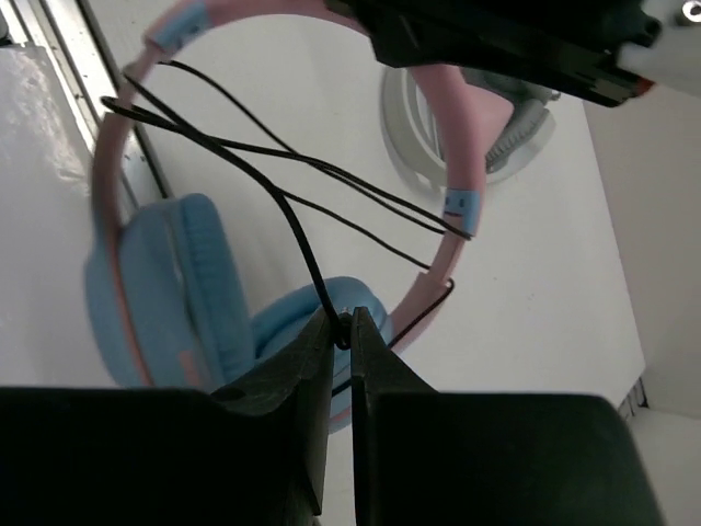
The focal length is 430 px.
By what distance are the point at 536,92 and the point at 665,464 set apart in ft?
2.201

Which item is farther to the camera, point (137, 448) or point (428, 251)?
point (428, 251)

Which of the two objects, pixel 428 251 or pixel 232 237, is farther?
pixel 428 251

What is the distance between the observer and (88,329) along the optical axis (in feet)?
0.983

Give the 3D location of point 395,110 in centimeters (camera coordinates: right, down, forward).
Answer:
(3.7, -15.5, 44.6)

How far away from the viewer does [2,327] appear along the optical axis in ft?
0.895

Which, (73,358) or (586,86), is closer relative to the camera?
(586,86)

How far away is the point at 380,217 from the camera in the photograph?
463 mm

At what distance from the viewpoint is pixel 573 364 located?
0.676 m

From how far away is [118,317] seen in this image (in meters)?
0.169

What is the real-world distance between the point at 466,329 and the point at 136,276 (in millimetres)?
434

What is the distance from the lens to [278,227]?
1.294 ft

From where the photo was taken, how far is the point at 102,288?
0.564 feet

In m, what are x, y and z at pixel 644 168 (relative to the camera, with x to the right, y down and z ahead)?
(0.467, -0.150, 0.697)

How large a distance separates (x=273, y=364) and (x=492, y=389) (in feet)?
1.723

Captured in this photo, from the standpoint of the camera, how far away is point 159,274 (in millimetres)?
164

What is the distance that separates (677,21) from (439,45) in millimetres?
84

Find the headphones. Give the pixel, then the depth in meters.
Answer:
(164,285), 0.163 meters
